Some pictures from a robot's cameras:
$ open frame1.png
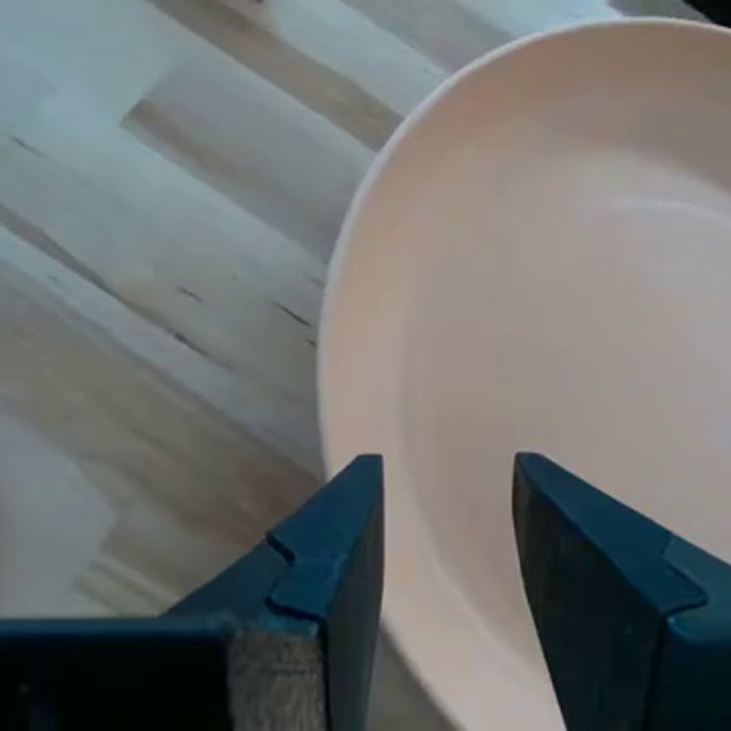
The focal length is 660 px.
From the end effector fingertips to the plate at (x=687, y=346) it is 15.4 cm.
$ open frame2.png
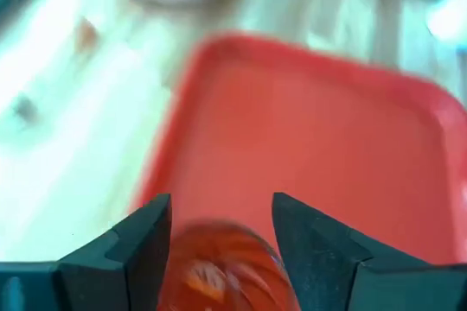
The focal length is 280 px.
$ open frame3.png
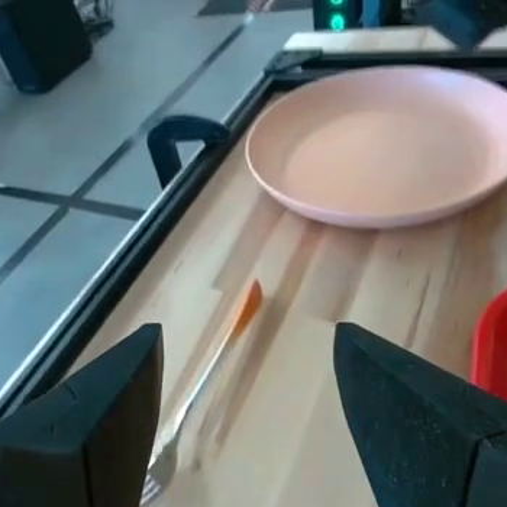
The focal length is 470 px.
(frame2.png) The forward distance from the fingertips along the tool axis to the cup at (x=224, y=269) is 11.8 cm.
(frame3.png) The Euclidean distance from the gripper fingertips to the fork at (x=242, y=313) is 24.4 cm.
